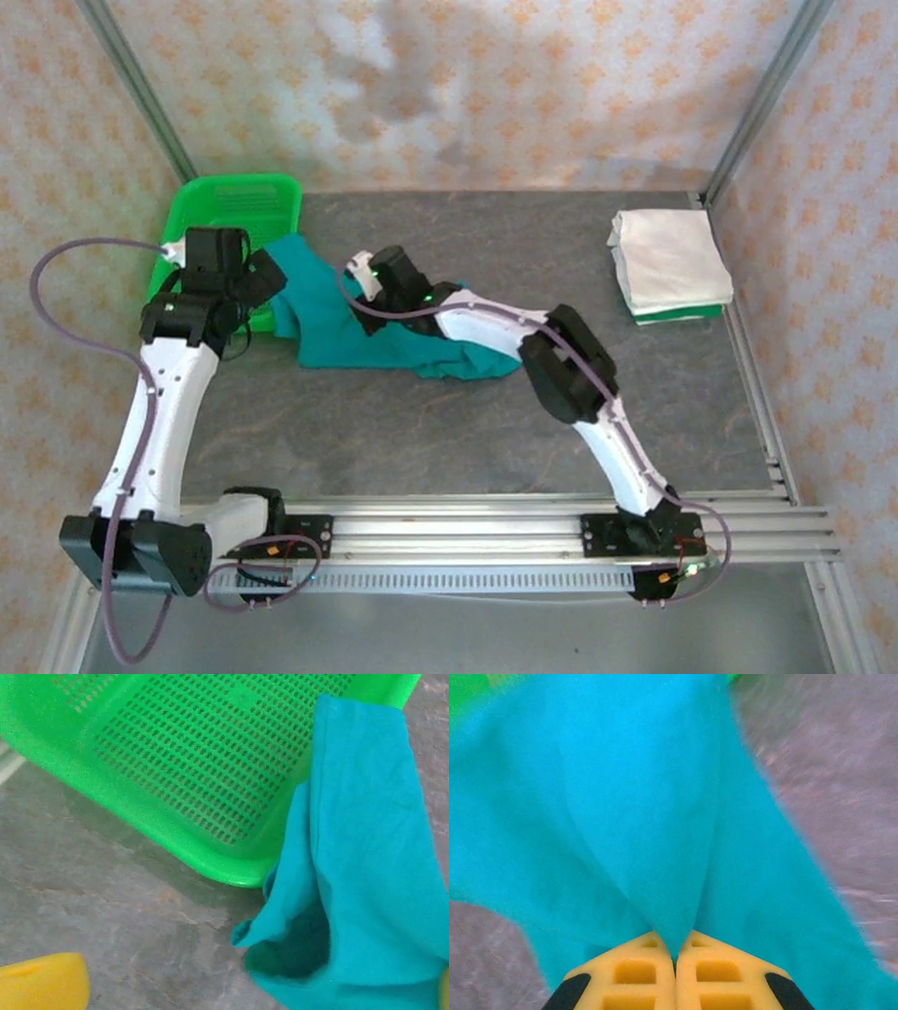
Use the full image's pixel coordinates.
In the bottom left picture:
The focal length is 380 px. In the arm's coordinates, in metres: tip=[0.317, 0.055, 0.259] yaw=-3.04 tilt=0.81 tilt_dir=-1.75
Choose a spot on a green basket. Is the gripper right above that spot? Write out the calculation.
Green basket: pixel (206, 712)
Going straight down, the gripper lands at: (197, 950)
Gap right in the picture ≈ -0.002 m
Gap up in the picture ≈ 0.225 m
Picture right, in the arm's axes = (cos(yaw), sin(yaw)) = (cos(-3.04), sin(-3.04)) = (-0.995, -0.101)
Picture up, in the arm's axes = (-sin(yaw), cos(yaw)) = (0.101, -0.995)
Move = gap right × picture right + gap up × picture up = -0.002 × (-0.995, -0.101) + 0.225 × (0.101, -0.995) = (0.025, -0.224) m
Target = tip + move = (0.317, 0.055) + (0.025, -0.224) = (0.342, -0.169) m
Distance to move = √(0.025² + (-0.224)²) = 0.225 m
Lined up (within 0.02 m)? 0.225 ≥ 0.02, so no
